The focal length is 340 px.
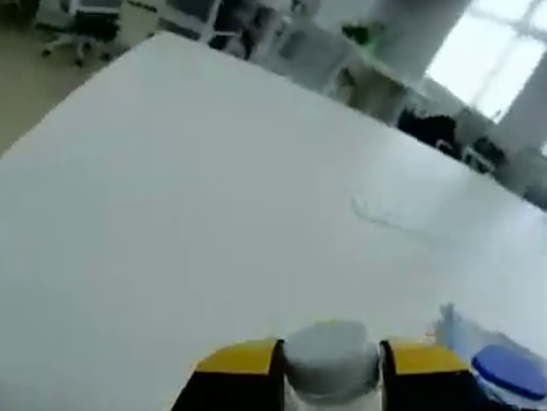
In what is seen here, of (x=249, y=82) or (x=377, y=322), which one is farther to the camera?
(x=249, y=82)

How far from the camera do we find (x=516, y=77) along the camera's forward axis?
265.3 cm

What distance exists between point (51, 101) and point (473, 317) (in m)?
2.00

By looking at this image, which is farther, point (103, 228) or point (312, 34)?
point (312, 34)

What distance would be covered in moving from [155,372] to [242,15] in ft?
8.00

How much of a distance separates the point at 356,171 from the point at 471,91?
355.6cm

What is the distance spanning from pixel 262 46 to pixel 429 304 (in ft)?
7.15

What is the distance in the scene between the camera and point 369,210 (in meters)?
0.51

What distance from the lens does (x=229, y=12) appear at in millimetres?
2054

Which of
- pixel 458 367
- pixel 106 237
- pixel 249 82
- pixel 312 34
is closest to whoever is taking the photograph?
pixel 458 367

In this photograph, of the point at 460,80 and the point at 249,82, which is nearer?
the point at 249,82

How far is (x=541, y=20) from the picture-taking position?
2.39m

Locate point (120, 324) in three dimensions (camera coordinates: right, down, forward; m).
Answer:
(-0.109, 0.082, 0.217)

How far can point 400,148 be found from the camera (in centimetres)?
88.5

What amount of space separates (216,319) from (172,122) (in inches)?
12.15

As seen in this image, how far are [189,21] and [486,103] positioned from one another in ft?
9.80

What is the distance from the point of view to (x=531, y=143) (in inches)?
94.47

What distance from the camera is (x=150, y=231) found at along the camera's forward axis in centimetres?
29.7

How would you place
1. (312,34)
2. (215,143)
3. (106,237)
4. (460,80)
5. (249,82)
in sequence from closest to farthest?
(106,237)
(215,143)
(249,82)
(312,34)
(460,80)

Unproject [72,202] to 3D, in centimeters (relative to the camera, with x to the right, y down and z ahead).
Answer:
(-18.5, -0.2, 27.7)

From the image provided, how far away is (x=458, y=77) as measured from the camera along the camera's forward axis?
3501 mm

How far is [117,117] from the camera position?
415 millimetres

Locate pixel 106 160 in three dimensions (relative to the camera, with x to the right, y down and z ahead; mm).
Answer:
(-183, -47, 343)
